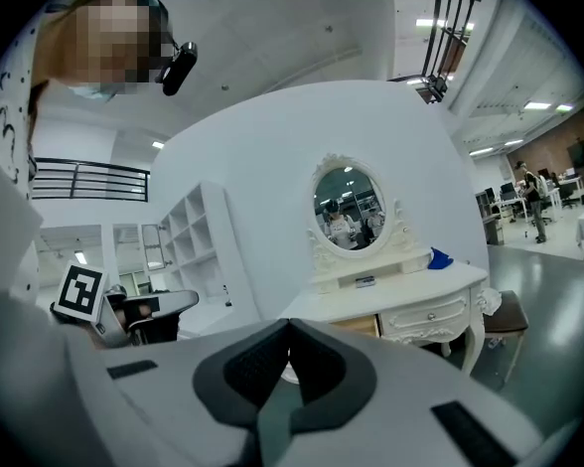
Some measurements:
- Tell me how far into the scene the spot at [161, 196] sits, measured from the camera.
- 2.011 m.
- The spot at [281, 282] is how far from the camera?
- 1.144 m.
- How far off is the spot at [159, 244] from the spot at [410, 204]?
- 2.409 m.
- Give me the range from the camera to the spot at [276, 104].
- 1.157 m.
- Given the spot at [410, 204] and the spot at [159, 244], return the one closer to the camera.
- The spot at [410, 204].
